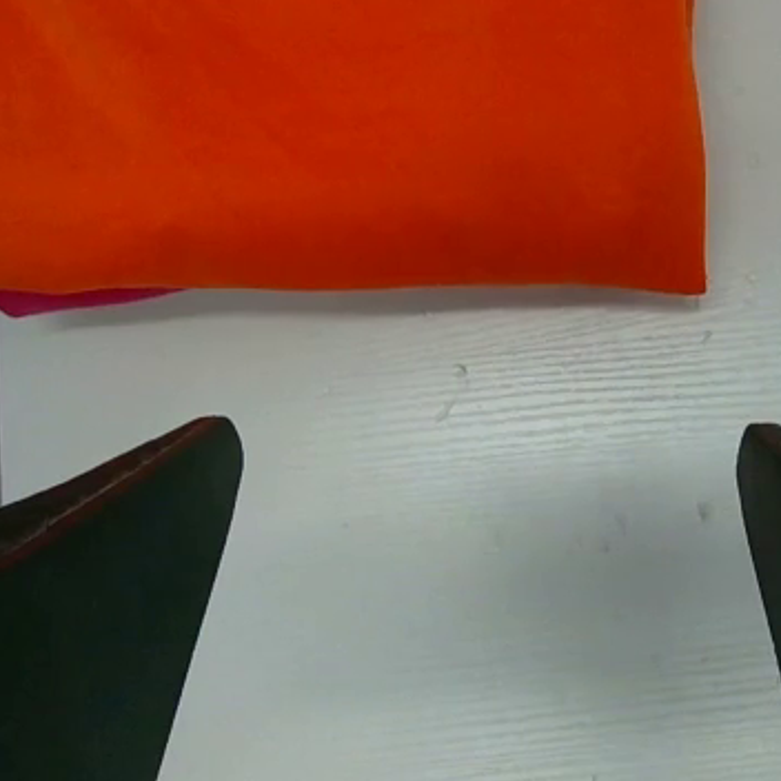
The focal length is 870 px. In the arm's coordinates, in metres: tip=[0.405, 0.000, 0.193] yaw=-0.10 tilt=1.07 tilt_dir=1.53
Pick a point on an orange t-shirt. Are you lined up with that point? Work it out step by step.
Orange t-shirt: at (313, 41)
Going straight down, the gripper lands at: (558, 472)
Offset right in the picture ~ -0.073 m
Offset up in the picture ~ 0.132 m
Picture right, in the arm's axes = (cos(yaw), sin(yaw)) = (cos(-0.10), sin(-0.10)) = (0.995, -0.100)
Picture up, in the arm's axes = (-sin(yaw), cos(yaw)) = (0.100, 0.995)
Move = offset right * picture right + offset up * picture up = -0.073 * (0.995, -0.100) + 0.132 * (0.100, 0.995) = (-0.059, 0.139) m
New position = tip + move = (0.405, 0.000) + (-0.059, 0.139) = (0.346, 0.139) m
Distance to move = sqrt((-0.059)**2 + 0.139**2) = 0.151 m
Lined up (within 0.02 m)? 0.151 >= 0.02, so no
